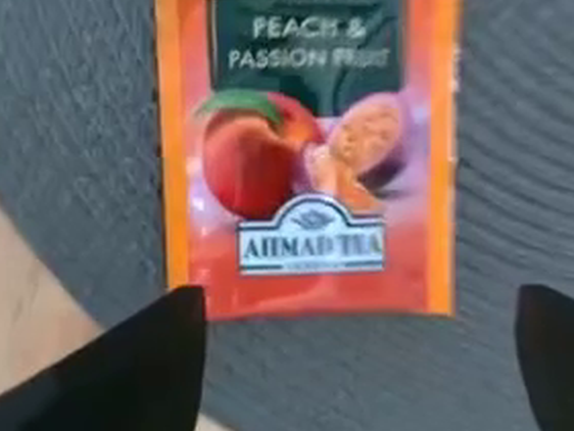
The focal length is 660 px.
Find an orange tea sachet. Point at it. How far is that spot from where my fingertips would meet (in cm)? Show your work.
Where the fingertips would meet: at (366, 319), depth ≈ 11.0 cm
Orange tea sachet: at (307, 58), depth ≈ 14.6 cm
Forward = object depth − fingertip depth = 14.6 − 11.0 = 3.6 cm
Right of the fingertips ≈ -1.0 cm
Down from the fingertips ≈ -5.1 cm
Straight-line distance = √(forward² + right² + down²) = √(3.6² + (-1.0)² + (-5.1)²) = 6.3 cm
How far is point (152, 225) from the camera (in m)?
0.148
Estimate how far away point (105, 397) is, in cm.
6.8
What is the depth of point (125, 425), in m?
0.070
